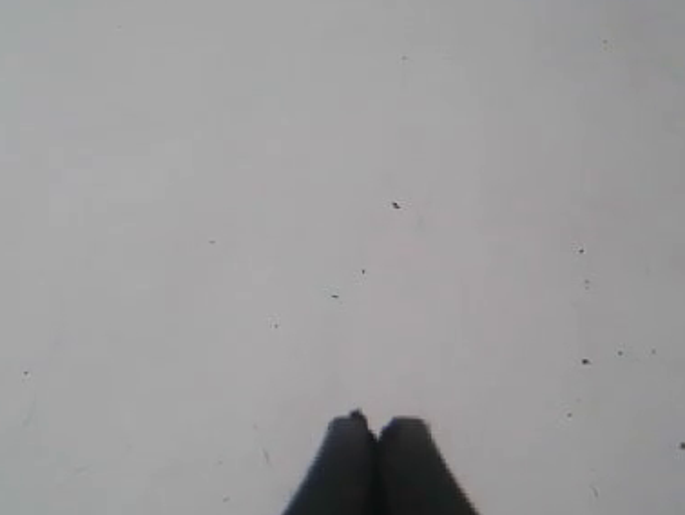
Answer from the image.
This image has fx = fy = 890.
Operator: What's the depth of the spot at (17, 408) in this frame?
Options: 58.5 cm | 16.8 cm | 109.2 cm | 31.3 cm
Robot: 31.3 cm
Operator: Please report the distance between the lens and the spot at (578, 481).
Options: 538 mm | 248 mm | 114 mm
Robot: 248 mm
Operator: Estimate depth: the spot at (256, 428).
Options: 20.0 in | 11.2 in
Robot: 11.2 in
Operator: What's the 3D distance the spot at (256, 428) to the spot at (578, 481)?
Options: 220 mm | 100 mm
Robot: 100 mm
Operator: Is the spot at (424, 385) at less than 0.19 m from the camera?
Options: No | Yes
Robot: No
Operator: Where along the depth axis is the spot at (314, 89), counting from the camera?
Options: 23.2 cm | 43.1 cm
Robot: 43.1 cm
